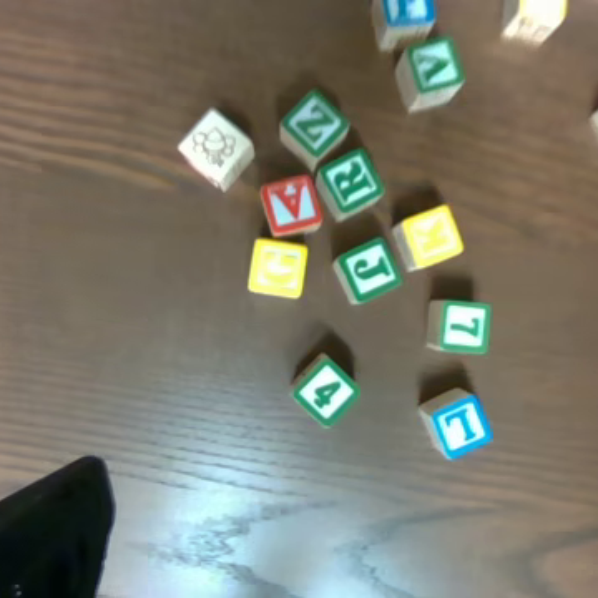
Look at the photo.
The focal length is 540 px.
Which horizontal direction in the frame leads the small cube at [429, 72] to the wooden block at [314, 127]?
left
Hey, can you tell me if the small cube at [429, 72] is wider than 17 mm? Write 1 for yes and 0 for no.
1
Does the wooden block at [314, 127] measure over 50 mm across? Write 1 for yes and 0 for no.
0
